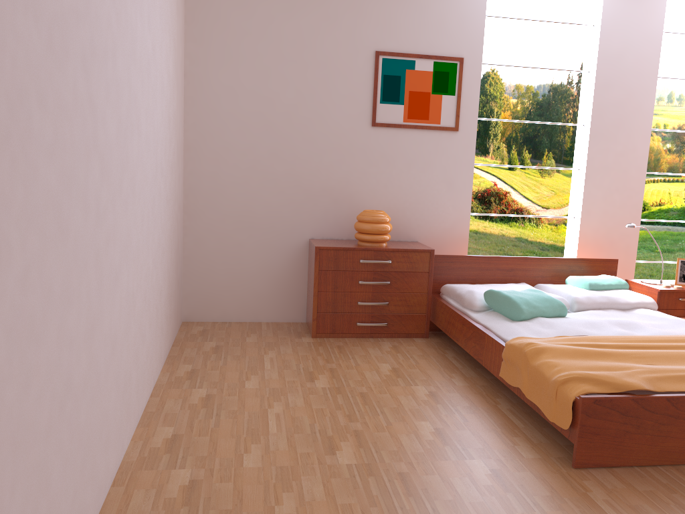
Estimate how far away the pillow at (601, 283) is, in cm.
414.9
